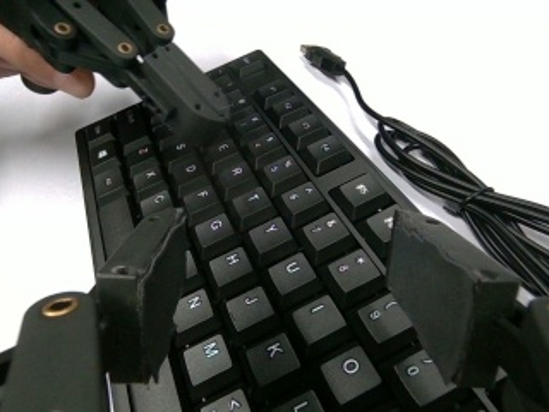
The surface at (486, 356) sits 0.069 meters from the camera.
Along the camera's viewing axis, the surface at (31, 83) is 0.200 meters out.
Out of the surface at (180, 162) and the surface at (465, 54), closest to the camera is the surface at (180, 162).
